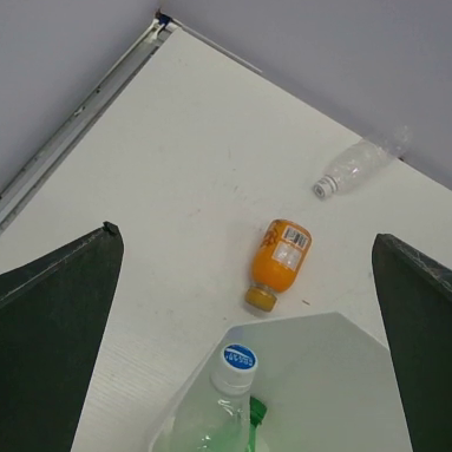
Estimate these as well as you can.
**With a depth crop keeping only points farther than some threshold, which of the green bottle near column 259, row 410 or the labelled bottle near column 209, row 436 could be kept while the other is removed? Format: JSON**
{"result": "the green bottle"}

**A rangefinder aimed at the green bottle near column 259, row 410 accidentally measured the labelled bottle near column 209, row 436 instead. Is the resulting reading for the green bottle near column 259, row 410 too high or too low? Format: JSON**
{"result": "too low"}

